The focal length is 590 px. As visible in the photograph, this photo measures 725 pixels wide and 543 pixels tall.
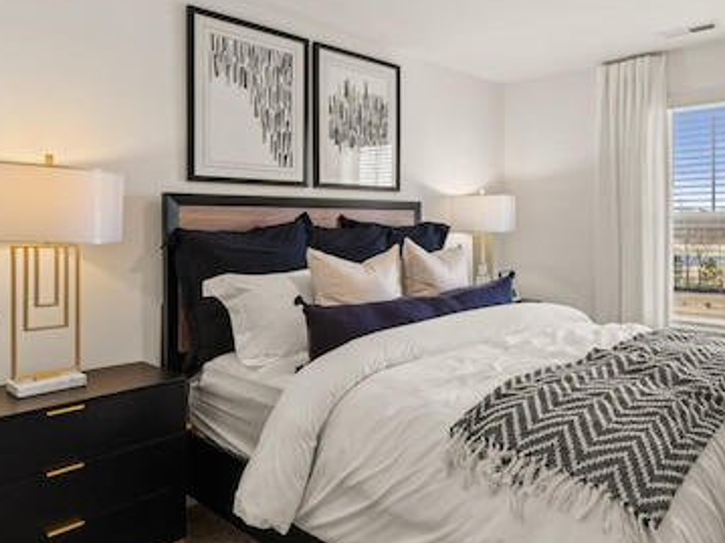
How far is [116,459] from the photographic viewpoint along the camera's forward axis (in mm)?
2285

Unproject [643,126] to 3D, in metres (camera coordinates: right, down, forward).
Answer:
(1.90, -0.98, 3.64)

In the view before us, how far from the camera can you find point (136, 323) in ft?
9.26

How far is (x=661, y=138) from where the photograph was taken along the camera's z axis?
11.8 feet

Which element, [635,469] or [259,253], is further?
[259,253]

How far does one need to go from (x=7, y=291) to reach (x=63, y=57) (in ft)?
3.15

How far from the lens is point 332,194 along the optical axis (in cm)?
347

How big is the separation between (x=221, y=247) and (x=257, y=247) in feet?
0.55

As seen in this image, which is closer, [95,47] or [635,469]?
[635,469]

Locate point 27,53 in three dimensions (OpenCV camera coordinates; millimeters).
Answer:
(-1293, -869, 2482)

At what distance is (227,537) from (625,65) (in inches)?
142

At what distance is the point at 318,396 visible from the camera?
199 centimetres

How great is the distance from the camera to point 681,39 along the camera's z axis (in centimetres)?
328

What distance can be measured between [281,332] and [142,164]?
39.7 inches

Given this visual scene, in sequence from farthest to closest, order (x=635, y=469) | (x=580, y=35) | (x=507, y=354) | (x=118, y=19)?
(x=580, y=35)
(x=118, y=19)
(x=507, y=354)
(x=635, y=469)

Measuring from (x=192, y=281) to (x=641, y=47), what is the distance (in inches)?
120

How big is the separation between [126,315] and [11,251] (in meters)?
0.52

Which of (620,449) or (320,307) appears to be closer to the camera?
(620,449)

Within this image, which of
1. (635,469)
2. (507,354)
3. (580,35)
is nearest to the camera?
(635,469)

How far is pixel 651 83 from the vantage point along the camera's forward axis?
3584mm

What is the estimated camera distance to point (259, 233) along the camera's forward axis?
9.84ft

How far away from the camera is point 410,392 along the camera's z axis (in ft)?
6.13

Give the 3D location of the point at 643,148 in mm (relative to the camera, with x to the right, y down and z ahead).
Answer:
(1899, -830, 3657)
